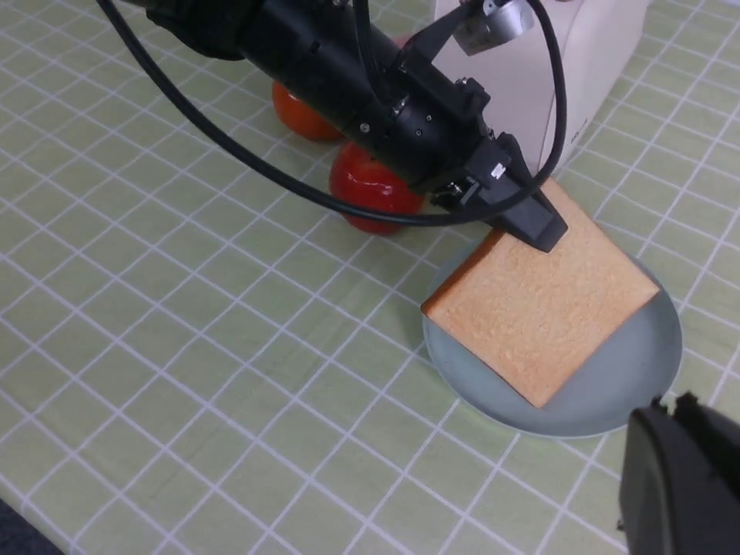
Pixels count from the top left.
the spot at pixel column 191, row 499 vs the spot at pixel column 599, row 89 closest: The spot at pixel column 191, row 499.
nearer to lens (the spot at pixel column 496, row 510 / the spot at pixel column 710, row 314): The spot at pixel column 496, row 510.
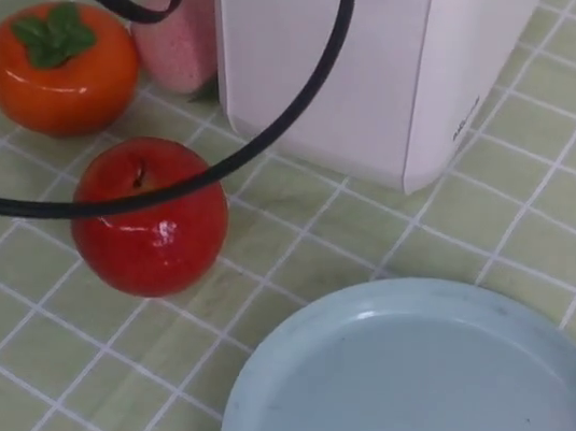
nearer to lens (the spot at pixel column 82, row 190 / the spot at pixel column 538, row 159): The spot at pixel column 82, row 190.
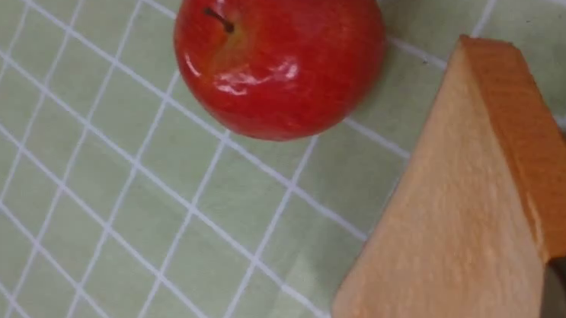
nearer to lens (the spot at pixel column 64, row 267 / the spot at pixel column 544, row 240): The spot at pixel column 544, row 240.
